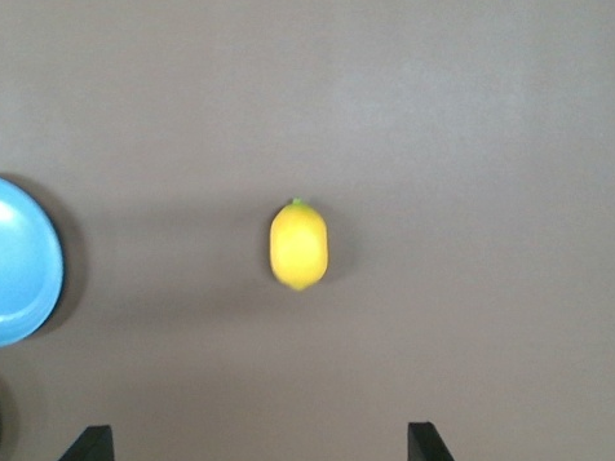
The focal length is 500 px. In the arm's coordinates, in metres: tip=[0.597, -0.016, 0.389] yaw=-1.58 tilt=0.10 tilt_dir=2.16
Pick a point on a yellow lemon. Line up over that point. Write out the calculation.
Yellow lemon: at (299, 253)
Going straight down, the gripper lands at: (308, 253)
Offset right in the image ≈ -0.009 m
Offset up in the image ≈ 0.000 m
Image right, in the arm's axes = (cos(yaw), sin(yaw)) = (cos(-1.58), sin(-1.58)) = (-0.009, -1.000)
Image up, in the arm's axes = (-sin(yaw), cos(yaw)) = (1.000, -0.009)
Move = offset right * image right + offset up * image up = -0.009 * (-0.009, -1.000) + 0.000 * (1.000, -0.009) = (0.000, 0.009) m
Goal = tip + move = (0.597, -0.016) + (0.000, 0.009) = (0.597, -0.007) m
Distance to move = sqrt(0.000^2 + 0.009^2) = 0.009 m
Lined up before the move (within 0.02 m)? 0.009 < 0.02, so yes
